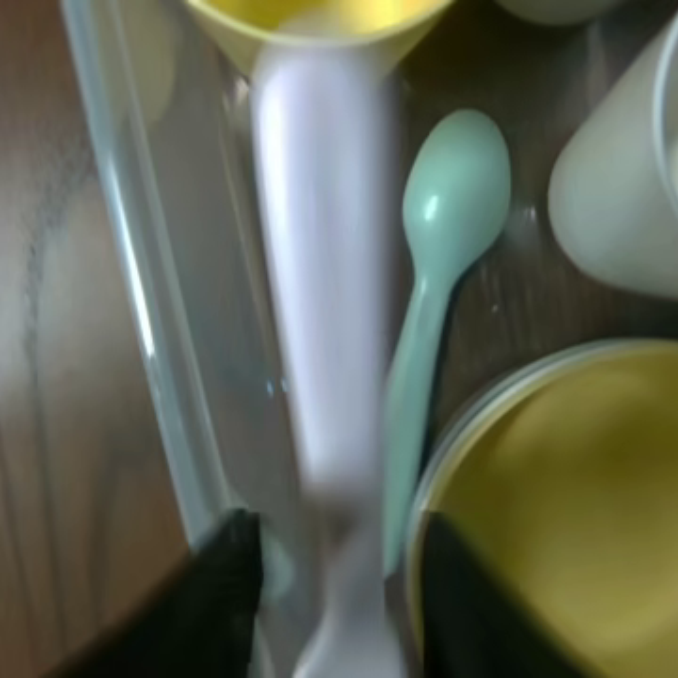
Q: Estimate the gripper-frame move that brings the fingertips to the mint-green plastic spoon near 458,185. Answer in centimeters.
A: 3.9 centimetres to the right, 3.5 centimetres up and 12.4 centimetres forward
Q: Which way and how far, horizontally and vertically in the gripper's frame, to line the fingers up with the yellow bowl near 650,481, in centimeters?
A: 10.1 centimetres to the right and 5.2 centimetres down
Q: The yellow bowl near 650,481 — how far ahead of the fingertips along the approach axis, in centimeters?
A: 8.7 centimetres
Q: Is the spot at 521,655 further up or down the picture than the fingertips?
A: down
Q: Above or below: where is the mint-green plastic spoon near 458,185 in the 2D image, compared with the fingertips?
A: above
